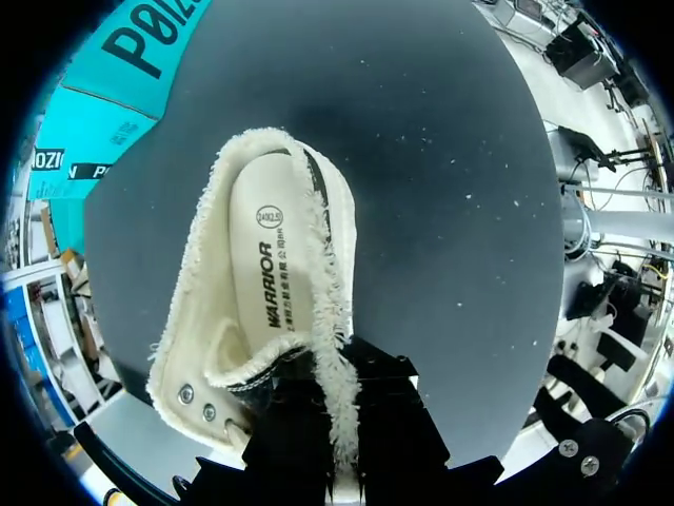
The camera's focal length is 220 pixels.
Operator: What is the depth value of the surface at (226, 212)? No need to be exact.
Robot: roughly 11 cm
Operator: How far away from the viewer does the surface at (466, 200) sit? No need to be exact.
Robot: roughly 13 cm
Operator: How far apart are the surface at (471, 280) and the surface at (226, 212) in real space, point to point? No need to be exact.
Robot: roughly 16 cm
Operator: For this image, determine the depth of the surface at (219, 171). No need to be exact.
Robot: roughly 10 cm
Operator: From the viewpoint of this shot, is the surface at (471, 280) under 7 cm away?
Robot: no
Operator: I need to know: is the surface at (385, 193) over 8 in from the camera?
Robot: no
